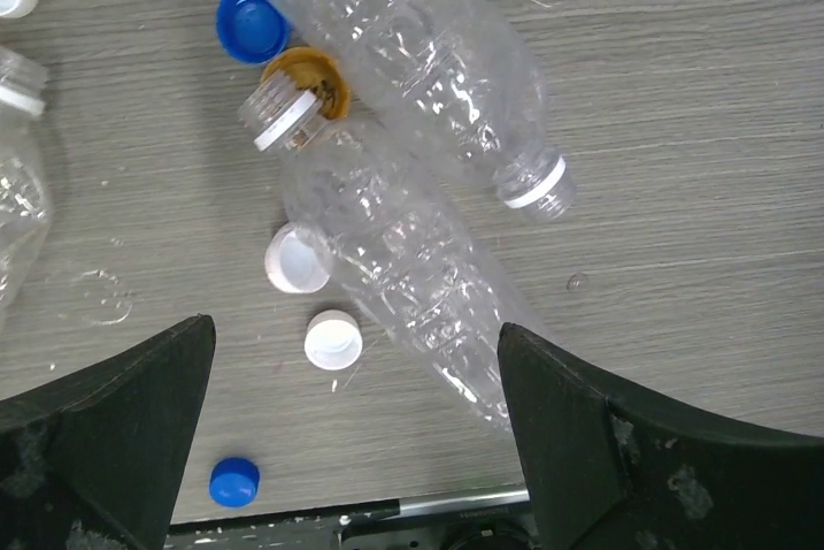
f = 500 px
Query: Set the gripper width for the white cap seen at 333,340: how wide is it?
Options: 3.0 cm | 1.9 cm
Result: 3.0 cm
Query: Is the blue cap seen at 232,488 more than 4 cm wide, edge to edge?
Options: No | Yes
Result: No
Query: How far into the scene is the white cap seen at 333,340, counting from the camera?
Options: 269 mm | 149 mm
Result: 269 mm
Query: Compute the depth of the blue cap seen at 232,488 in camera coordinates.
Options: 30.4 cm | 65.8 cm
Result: 30.4 cm
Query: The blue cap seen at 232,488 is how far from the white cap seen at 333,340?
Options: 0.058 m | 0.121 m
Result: 0.121 m
